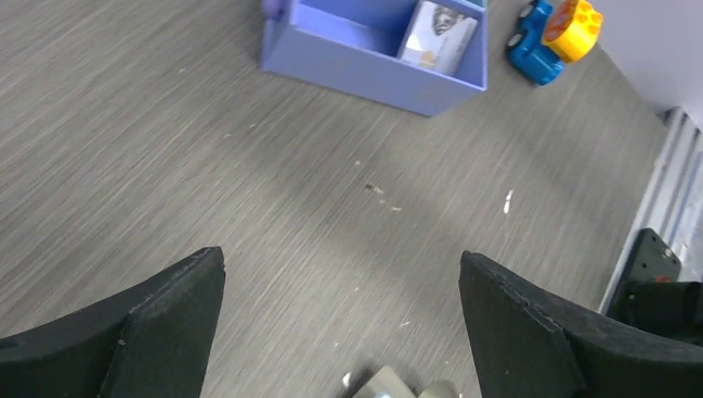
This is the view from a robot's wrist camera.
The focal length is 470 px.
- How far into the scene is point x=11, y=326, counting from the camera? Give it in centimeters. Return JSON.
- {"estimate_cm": 26.8}
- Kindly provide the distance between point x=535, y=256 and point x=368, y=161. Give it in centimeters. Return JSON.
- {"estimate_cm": 20.0}
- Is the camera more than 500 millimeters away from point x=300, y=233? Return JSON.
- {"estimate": false}
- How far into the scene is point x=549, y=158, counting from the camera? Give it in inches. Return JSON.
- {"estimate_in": 19.8}
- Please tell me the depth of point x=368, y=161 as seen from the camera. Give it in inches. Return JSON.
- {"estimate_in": 15.8}
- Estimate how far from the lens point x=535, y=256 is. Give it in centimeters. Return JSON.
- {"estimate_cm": 46.4}
